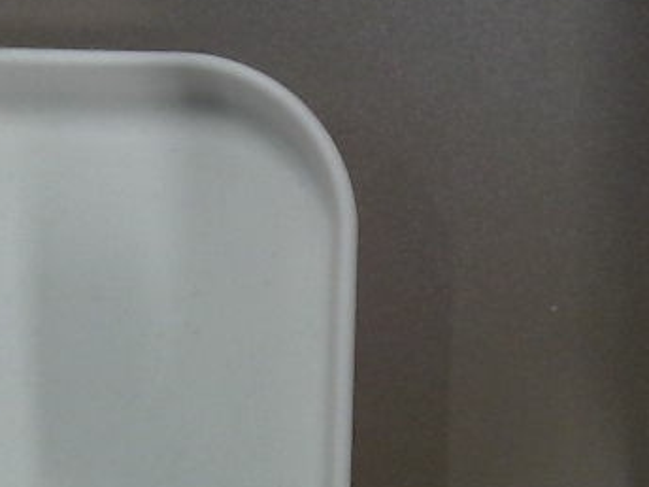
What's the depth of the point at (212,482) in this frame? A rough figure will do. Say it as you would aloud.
nineteen centimetres

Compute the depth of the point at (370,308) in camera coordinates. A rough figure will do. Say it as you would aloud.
eighteen centimetres

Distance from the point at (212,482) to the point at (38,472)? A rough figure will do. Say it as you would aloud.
four centimetres

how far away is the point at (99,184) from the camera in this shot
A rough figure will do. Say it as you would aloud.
nineteen centimetres

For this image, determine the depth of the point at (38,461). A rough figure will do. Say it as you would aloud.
nineteen centimetres

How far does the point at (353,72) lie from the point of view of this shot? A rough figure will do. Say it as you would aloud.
nineteen centimetres

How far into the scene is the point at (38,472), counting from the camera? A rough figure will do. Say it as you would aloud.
nineteen centimetres

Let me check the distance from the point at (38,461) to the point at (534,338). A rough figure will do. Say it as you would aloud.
eleven centimetres

